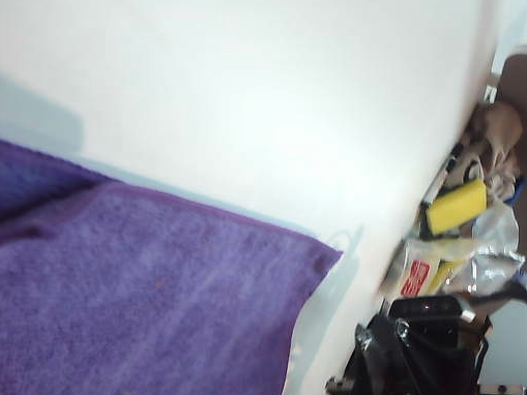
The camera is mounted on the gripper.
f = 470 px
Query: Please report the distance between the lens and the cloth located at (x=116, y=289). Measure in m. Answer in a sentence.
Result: In camera coordinates, the cloth located at (x=116, y=289) has a depth of 0.171 m.
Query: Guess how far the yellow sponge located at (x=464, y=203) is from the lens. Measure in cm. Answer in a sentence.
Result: The yellow sponge located at (x=464, y=203) is at a depth of 80.4 cm.
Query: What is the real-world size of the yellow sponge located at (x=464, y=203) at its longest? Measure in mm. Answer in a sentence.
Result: End to end, the yellow sponge located at (x=464, y=203) spans about 110 mm.
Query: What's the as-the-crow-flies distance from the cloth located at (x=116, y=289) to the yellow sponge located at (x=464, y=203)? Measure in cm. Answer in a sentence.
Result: The real-world distance between the cloth located at (x=116, y=289) and the yellow sponge located at (x=464, y=203) is approximately 71.6 cm.
